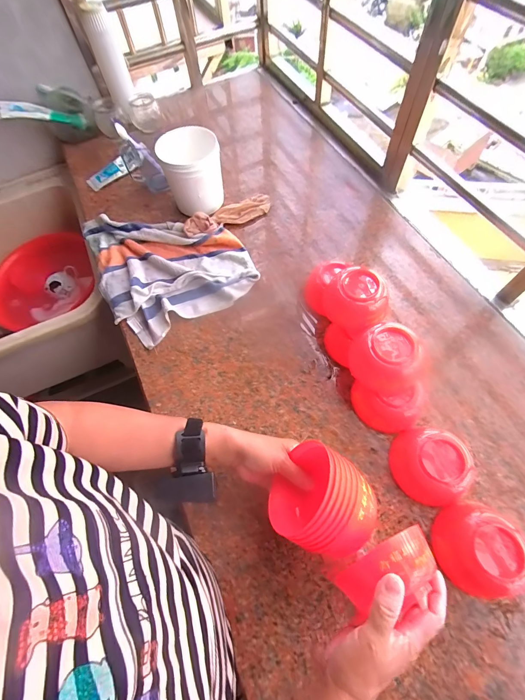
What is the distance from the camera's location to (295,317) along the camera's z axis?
57.6cm

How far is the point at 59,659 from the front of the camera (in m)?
0.158

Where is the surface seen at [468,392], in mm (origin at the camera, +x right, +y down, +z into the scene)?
(330, 69, 497)

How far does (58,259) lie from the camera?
965 mm

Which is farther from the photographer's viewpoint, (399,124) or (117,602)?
(399,124)

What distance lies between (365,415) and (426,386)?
4.40 inches

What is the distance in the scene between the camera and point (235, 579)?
15.89 inches

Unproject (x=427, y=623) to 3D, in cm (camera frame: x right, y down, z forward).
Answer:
(15.9, 26.5, 29.1)

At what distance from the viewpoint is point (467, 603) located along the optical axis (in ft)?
1.234

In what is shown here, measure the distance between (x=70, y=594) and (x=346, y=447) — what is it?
38.0cm

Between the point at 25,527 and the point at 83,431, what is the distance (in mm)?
169

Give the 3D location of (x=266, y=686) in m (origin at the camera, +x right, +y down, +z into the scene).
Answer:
(0.005, 0.394, 0.348)

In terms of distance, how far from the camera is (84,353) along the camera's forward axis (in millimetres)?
803

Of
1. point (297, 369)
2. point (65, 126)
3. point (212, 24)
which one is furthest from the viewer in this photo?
point (212, 24)

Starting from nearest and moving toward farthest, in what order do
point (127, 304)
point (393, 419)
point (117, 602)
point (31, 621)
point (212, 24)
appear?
point (31, 621), point (117, 602), point (393, 419), point (127, 304), point (212, 24)

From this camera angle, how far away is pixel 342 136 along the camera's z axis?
2.794 ft

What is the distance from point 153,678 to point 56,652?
0.070 metres

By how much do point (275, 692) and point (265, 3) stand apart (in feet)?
5.244

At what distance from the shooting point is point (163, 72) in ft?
4.229

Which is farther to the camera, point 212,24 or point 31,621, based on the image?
point 212,24

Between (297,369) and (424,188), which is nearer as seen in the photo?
(297,369)

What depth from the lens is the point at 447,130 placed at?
0.625m

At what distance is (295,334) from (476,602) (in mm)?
439
